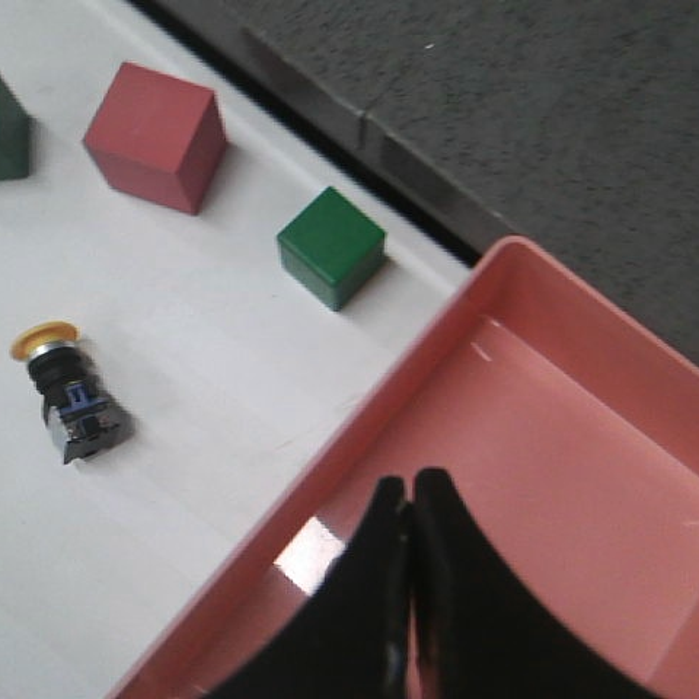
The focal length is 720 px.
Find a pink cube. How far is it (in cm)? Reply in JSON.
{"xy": [155, 137], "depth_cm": 43.2}
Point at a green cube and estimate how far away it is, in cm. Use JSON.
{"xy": [329, 246], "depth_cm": 43.1}
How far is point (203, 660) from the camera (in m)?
0.40
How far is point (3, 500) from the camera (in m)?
0.42
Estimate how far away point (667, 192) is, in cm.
41.5
